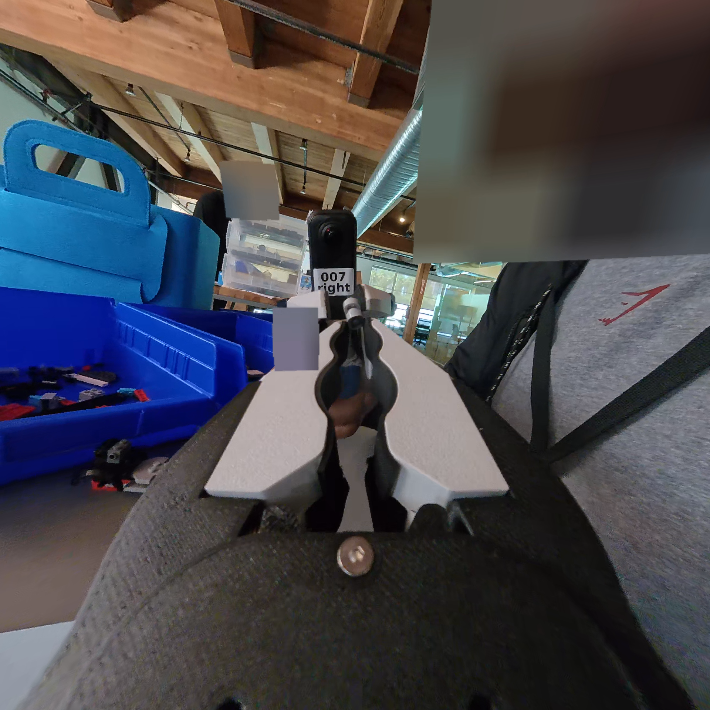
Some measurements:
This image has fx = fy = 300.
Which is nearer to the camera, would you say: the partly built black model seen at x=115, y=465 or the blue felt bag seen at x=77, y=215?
The partly built black model.

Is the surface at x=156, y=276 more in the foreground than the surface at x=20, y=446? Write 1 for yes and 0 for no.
0

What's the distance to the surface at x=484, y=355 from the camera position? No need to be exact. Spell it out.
Thirty-nine centimetres.

